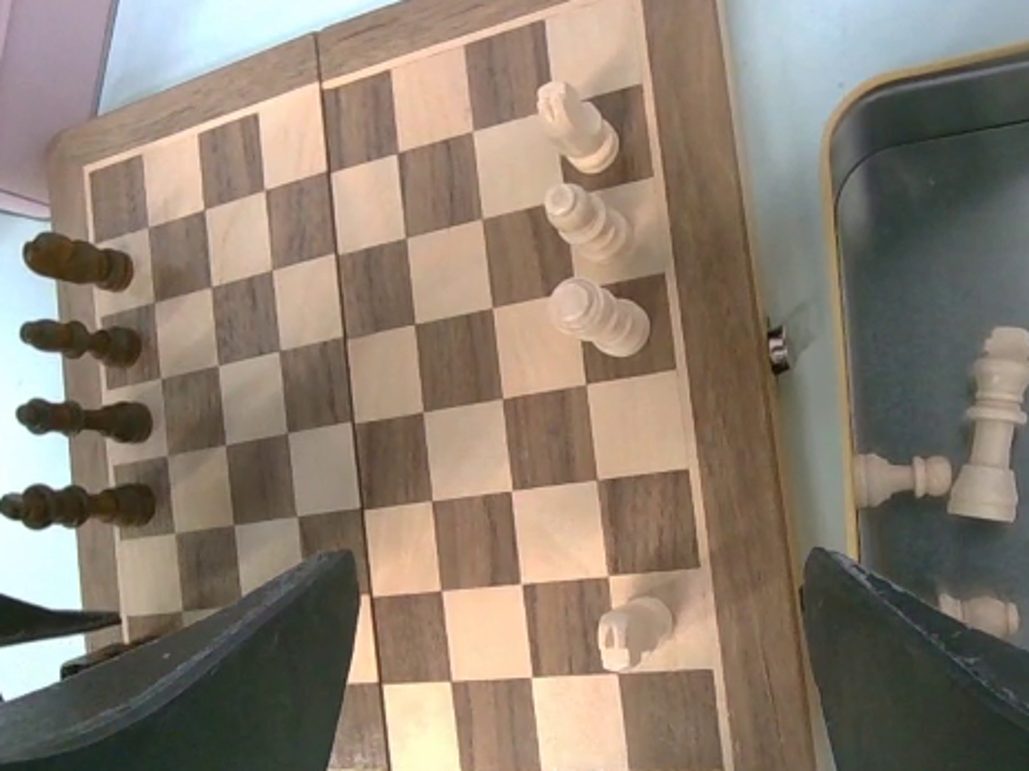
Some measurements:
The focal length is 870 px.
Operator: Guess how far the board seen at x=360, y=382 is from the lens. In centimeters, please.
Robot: 30.3
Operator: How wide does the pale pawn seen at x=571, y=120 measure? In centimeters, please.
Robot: 1.7
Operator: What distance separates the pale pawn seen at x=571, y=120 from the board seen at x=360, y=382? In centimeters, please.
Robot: 11.7
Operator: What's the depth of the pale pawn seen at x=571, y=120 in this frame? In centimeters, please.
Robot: 24.1
